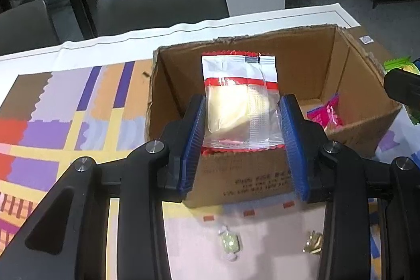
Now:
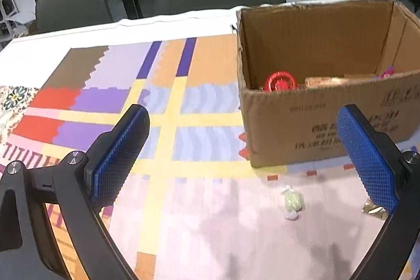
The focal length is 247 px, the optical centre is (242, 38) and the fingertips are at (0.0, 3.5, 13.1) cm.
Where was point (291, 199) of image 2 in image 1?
[228, 241]
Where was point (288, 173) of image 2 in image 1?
[224, 213]
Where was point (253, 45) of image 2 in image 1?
[176, 80]
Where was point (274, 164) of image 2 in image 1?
[209, 204]
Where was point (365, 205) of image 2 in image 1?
[306, 245]
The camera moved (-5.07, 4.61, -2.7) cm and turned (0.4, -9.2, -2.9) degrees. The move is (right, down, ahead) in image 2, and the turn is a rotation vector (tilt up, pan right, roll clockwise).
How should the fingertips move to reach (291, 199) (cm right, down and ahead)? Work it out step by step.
Same point in image 1: (228, 241)
Lens distortion: too large to triangulate
Depth by eye: about 23.4 cm
Right of the camera: about 5.6 cm
Down from the camera: about 18.2 cm
From the fingertips = (right, down, depth) - fingertips = (5.6, 18.2, 23.4) - (0.0, 3.5, 13.1) = (5.6, 14.7, 10.3) cm
Is that point where the fingertips would close? no
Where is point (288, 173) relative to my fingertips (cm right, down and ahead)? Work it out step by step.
Same point in image 1: (224, 213)
Lens distortion: too large to triangulate
Depth by eye: about 27.3 cm
Right of the camera: about 5.7 cm
Down from the camera: about 16.9 cm
From the fingertips = (right, down, depth) - fingertips = (5.7, 16.9, 27.3) - (0.0, 3.5, 13.1) = (5.7, 13.4, 14.2) cm
Is that point where the fingertips would close? no
